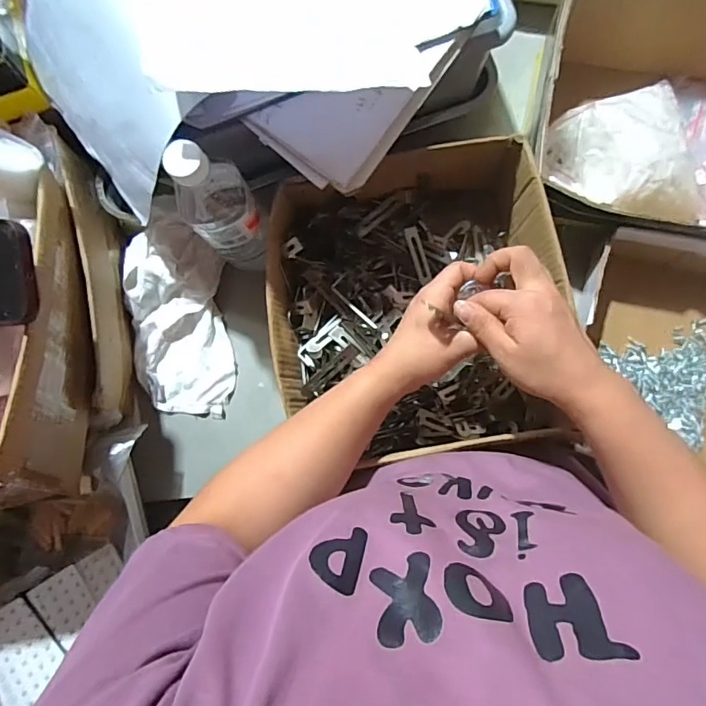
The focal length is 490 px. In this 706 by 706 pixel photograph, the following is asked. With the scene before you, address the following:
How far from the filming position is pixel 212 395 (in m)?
0.593

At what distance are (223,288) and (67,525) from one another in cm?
31.0

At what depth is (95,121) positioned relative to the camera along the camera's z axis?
1.542 ft

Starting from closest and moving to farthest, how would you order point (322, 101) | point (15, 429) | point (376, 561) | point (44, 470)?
1. point (376, 561)
2. point (15, 429)
3. point (44, 470)
4. point (322, 101)

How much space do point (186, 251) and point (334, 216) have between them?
0.608ft

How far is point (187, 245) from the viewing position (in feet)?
1.919

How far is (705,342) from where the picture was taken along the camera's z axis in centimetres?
54.7

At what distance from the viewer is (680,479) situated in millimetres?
339

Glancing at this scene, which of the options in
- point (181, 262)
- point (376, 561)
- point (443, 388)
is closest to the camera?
point (376, 561)

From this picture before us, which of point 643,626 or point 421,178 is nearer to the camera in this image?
point 643,626

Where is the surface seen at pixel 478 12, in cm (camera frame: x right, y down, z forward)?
(11.1, -30.0, 43.3)

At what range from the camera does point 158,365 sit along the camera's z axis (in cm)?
59.4

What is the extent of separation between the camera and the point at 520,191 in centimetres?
50.4

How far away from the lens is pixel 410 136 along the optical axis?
0.602m

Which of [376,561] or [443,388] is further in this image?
[443,388]

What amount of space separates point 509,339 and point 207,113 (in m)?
0.328

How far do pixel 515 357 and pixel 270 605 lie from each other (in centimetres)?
24.0

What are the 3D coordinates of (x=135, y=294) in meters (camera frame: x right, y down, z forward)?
(-0.257, -0.069, 0.580)

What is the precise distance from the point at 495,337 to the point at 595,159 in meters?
0.284

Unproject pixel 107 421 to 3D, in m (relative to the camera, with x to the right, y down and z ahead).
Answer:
(-0.250, 0.070, 0.503)

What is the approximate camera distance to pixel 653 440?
349 millimetres

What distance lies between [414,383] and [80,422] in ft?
1.053

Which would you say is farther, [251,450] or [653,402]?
[653,402]
